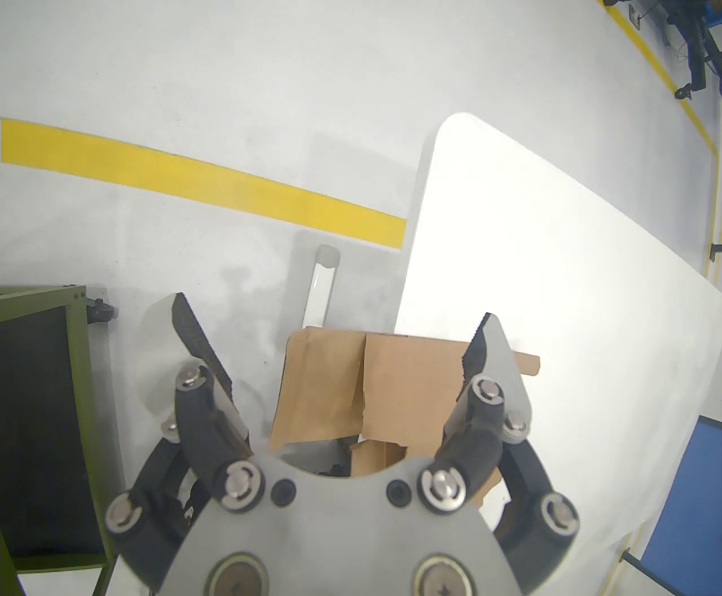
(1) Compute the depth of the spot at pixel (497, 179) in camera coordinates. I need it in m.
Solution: 0.21m
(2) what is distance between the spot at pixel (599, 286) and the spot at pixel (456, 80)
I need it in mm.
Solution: 969mm
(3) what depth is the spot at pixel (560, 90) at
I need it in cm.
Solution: 108cm
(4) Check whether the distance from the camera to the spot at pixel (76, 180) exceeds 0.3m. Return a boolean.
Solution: true
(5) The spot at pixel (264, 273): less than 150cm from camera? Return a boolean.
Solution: true
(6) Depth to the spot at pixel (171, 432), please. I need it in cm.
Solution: 8cm
